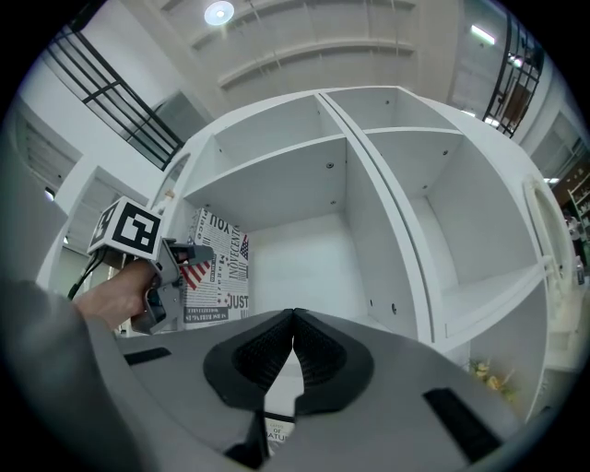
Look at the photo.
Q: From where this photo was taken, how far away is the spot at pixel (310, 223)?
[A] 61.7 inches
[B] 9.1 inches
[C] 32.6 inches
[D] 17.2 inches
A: [D]
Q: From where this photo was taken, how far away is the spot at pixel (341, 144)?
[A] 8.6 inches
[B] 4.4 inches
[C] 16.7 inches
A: [A]
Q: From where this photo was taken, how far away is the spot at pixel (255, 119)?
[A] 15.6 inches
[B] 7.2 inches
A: [A]
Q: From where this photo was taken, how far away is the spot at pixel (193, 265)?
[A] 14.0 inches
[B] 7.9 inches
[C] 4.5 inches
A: [B]
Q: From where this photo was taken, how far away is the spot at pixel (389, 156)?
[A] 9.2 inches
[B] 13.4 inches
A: [A]
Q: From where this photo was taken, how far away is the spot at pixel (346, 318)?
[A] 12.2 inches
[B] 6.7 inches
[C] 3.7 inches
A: [A]
